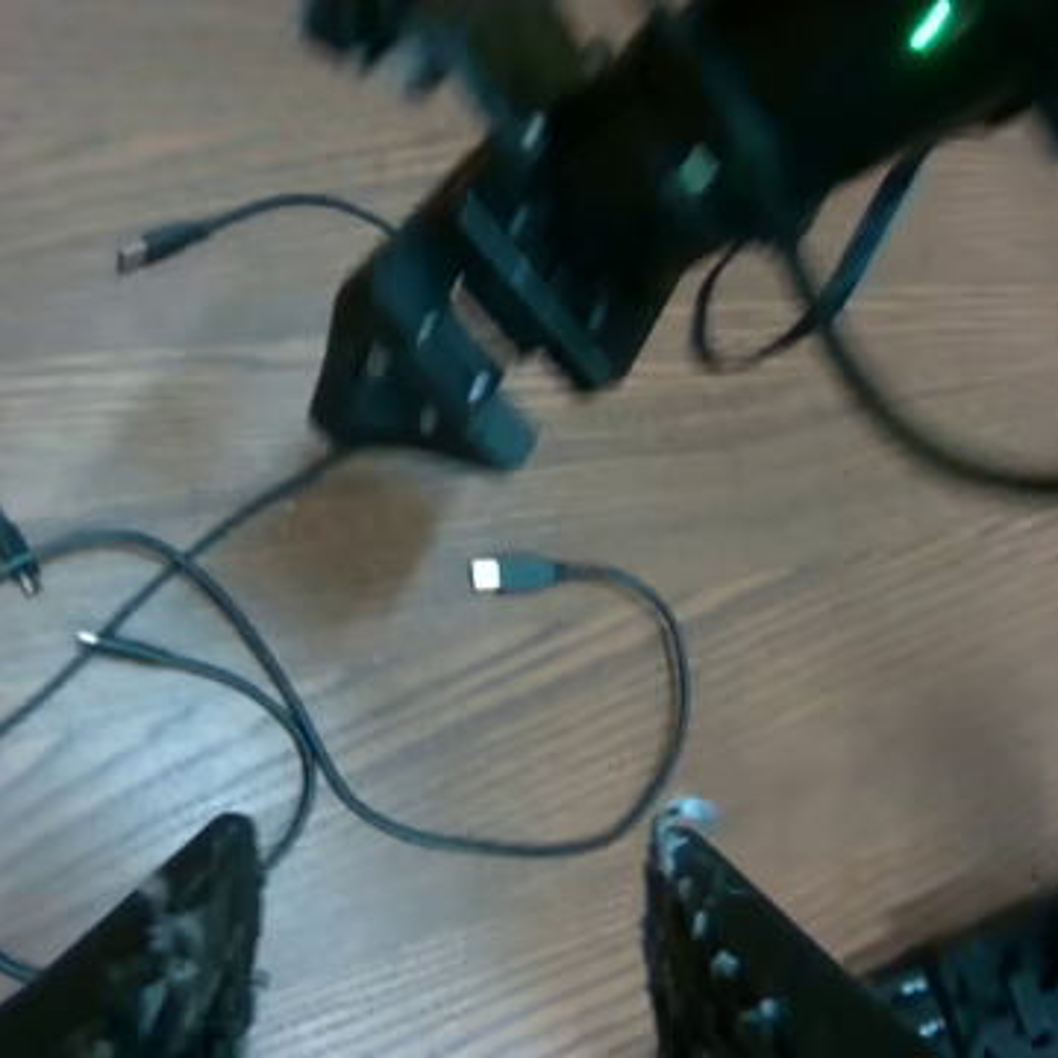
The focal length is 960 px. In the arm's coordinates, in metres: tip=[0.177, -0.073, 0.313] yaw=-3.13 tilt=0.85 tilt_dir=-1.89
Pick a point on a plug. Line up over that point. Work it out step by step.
Plug: at (515, 574)
Spot straight below the gripper: (188, 858)
Offset right in the picture ≈ 0.140 m
Offset up in the picture ≈ 0.132 m
Picture right, in the arm's axes = (cos(yaw), sin(yaw)) = (cos(-3.13), sin(-3.13)) = (-1.000, -0.012)
Picture up, in the arm's axes = (-sin(yaw), cos(yaw)) = (0.012, -1.000)
Move = offset right × picture right + offset up × picture up = 0.140 × (-1.000, -0.012) + 0.132 × (0.012, -1.000) = (-0.138, -0.134) m
Target = tip + move = (0.177, -0.073) + (-0.138, -0.134) = (0.039, -0.207) m
Length of the move = √((-0.138)² + (-0.134)²) = 0.192 m
Lined up before moving (within 0.02 m)? 0.192 ≥ 0.02, so no
